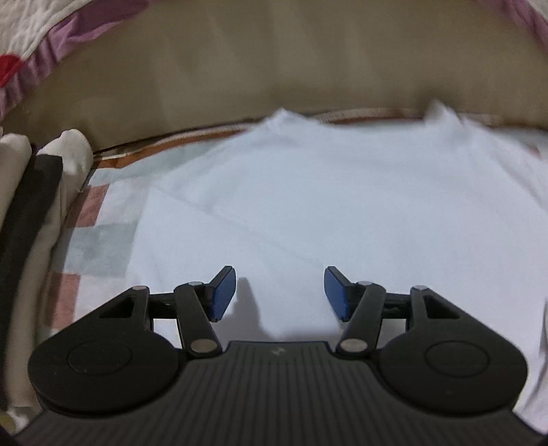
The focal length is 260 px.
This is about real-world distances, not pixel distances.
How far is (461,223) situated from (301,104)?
21.8 cm

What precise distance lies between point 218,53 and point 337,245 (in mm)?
230

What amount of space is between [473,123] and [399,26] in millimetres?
146

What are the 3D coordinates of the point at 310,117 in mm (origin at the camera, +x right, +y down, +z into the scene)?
(40, -111, 280)

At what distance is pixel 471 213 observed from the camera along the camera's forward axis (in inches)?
6.62

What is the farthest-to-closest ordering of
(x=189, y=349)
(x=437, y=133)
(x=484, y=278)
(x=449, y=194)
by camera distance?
1. (x=437, y=133)
2. (x=449, y=194)
3. (x=484, y=278)
4. (x=189, y=349)

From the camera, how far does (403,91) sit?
254mm

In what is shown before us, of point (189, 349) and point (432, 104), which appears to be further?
point (432, 104)

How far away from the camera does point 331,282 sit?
124 millimetres

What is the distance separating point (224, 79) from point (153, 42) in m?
0.098

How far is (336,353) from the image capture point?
0.058m

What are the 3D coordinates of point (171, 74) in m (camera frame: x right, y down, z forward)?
(-0.123, -0.163, 0.250)

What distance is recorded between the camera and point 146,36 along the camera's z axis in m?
0.205

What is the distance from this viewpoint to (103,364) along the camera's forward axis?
0.044 metres

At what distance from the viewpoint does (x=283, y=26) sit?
0.207 m

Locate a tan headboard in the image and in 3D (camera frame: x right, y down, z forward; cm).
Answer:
[239,75], at (-4.1, -15.5, 25.7)

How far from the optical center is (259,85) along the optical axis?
0.878ft

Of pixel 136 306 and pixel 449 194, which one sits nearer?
pixel 136 306
